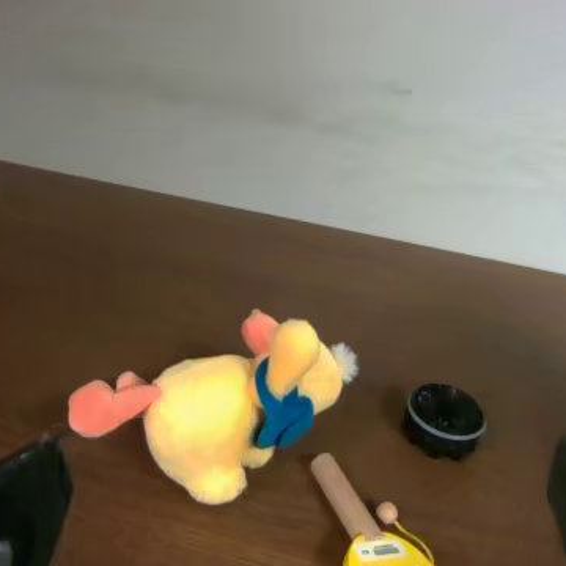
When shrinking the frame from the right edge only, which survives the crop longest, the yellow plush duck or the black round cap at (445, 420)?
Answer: the yellow plush duck
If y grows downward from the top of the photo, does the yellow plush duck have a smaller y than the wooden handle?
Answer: yes
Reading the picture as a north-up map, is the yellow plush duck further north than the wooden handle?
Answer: yes
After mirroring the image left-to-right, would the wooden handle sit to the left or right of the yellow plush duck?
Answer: left
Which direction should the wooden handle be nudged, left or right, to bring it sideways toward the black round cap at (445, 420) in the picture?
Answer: right
